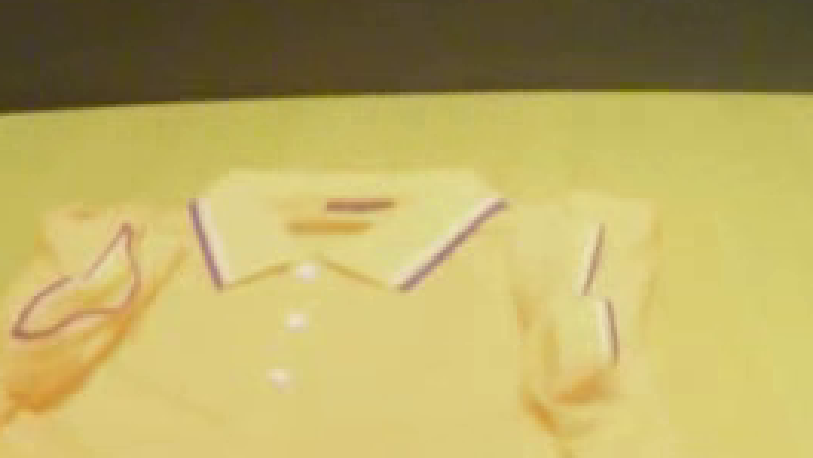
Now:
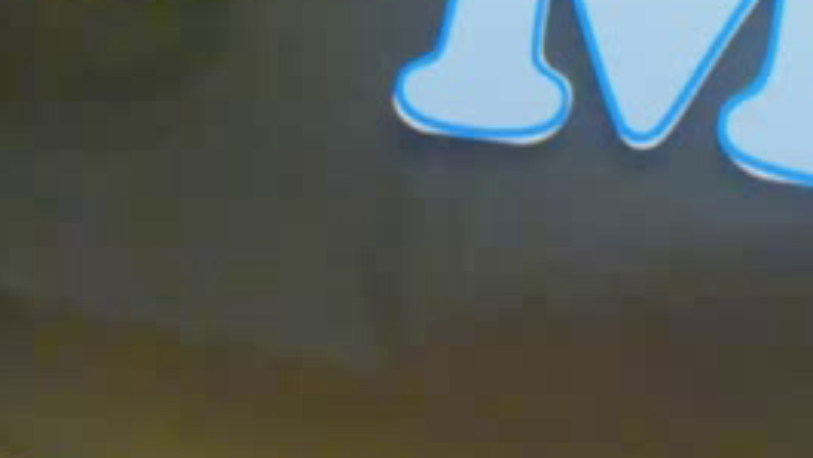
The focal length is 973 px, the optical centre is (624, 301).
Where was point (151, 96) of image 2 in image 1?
out of view
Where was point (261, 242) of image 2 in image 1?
out of view
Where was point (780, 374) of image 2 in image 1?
out of view
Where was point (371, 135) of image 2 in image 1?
out of view
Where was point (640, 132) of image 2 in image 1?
out of view
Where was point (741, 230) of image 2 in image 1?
out of view
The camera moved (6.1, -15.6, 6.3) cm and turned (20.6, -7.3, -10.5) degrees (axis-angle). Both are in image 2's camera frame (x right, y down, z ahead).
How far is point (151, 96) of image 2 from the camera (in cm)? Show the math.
In image 1: out of view, so can't triangulate
Estimated depth: about 59.3 cm
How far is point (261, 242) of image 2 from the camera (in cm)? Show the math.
In image 1: out of view, so can't triangulate
Estimated depth: about 60.1 cm
